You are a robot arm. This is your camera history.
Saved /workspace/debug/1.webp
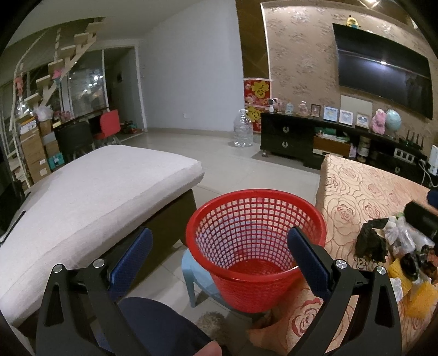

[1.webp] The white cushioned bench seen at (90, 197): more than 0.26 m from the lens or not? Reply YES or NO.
YES

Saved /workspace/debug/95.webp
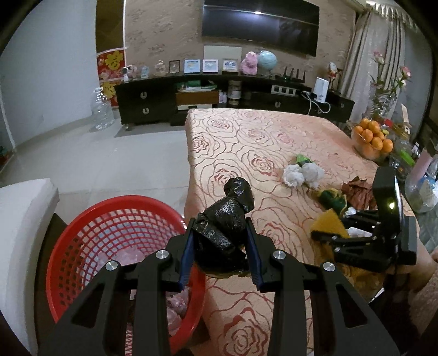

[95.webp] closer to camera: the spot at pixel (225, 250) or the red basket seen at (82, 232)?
It's the spot at pixel (225, 250).

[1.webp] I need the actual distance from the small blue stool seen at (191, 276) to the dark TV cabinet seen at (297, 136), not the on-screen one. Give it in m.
That's roughly 1.39 m.

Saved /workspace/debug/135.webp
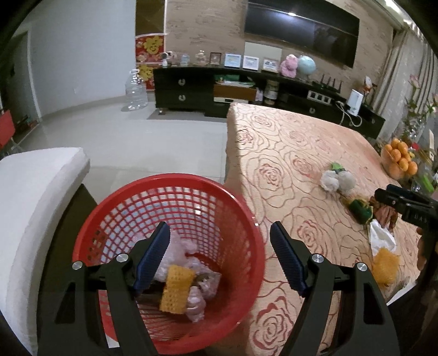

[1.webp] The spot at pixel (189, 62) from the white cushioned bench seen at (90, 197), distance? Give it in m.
Around 2.49 m.

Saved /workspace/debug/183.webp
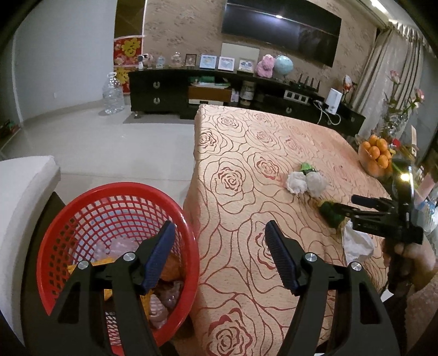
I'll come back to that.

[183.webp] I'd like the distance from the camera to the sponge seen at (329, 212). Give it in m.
That's 0.27 m.

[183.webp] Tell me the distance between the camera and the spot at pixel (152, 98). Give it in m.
Looks like 1.19 m.

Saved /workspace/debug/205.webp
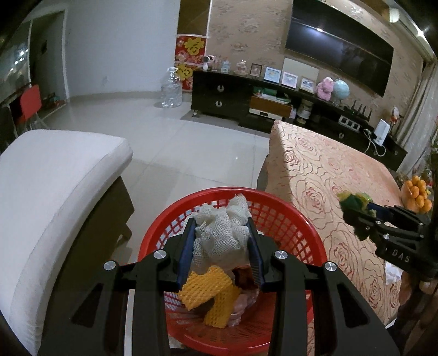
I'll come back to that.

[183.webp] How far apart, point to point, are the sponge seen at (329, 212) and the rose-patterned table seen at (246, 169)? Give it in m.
Looks like 0.19 m.

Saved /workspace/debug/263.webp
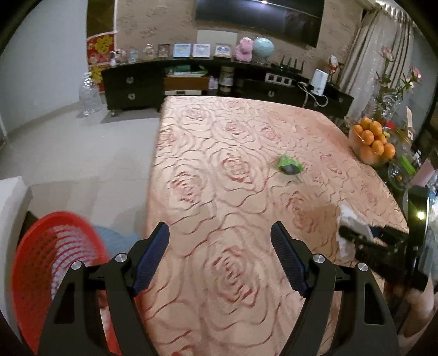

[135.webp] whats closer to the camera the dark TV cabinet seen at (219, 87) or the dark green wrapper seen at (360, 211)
Should be the dark green wrapper.

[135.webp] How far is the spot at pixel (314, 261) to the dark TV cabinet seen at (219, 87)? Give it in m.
I get 1.43 m.

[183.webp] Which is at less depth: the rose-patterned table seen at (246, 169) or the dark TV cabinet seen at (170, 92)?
It's the rose-patterned table.

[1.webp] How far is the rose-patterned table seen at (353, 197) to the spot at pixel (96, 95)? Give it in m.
3.77 m

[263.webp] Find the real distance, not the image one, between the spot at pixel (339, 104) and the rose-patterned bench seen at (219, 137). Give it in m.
roughly 1.65 m

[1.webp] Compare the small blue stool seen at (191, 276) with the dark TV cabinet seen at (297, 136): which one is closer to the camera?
Closer: the small blue stool

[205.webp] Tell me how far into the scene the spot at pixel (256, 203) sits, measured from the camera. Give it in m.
That's 0.24 m.

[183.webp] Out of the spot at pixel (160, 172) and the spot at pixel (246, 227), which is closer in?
The spot at pixel (246, 227) sits closer.

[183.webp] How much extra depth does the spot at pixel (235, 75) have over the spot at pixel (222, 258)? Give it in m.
Just about 0.92 m.

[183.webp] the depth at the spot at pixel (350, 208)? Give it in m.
Looks like 0.20 m.

